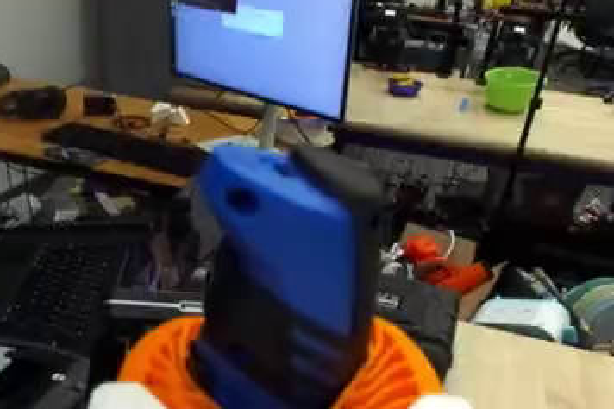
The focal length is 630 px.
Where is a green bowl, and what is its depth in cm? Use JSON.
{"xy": [509, 81], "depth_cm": 238.6}
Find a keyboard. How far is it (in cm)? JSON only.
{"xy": [173, 157], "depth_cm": 169.2}
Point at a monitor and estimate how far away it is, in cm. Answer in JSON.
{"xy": [261, 45], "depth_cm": 160.0}
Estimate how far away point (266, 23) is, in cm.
156.6
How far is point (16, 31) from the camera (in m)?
2.971
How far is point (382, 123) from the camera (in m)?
2.067
